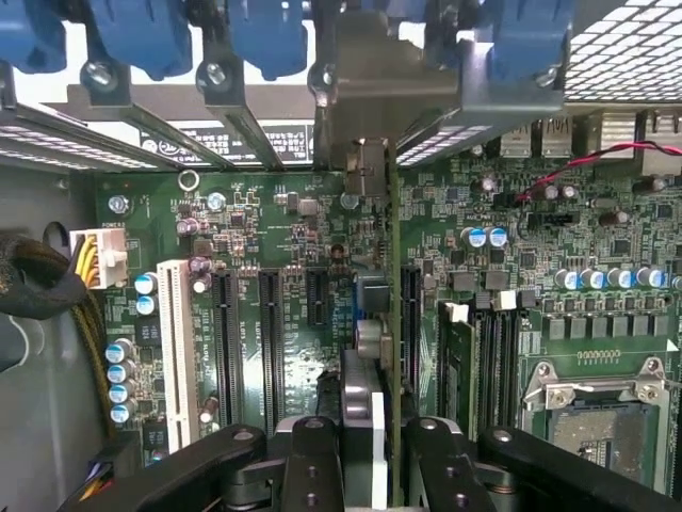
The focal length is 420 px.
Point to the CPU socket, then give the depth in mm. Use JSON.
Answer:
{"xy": [597, 421], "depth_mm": 204}

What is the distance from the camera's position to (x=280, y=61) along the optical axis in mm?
69

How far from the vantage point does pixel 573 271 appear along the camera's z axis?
196mm

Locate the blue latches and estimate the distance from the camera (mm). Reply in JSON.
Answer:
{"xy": [257, 36], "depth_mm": 65}

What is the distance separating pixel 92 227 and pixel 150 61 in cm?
14.4

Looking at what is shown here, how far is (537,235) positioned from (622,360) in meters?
0.077

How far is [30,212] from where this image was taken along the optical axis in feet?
0.489

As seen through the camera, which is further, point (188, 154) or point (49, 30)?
point (188, 154)

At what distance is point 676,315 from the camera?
7.96 inches

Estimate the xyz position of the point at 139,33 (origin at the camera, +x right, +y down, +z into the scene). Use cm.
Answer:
(-3.0, -3.4, 6.2)

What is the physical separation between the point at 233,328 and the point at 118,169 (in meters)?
0.081

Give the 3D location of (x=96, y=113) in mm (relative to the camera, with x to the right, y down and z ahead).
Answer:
(-47, -28, 80)

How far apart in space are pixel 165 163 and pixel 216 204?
0.095 feet

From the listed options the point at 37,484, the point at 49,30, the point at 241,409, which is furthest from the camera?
the point at 241,409

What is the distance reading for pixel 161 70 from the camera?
0.069 m

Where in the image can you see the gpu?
(393, 309)

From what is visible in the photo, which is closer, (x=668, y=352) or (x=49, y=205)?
(x=49, y=205)

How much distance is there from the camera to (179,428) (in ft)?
0.598

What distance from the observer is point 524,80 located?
7.8 centimetres

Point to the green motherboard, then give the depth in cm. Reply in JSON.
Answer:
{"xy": [268, 224], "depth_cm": 18.5}

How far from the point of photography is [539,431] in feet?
0.667
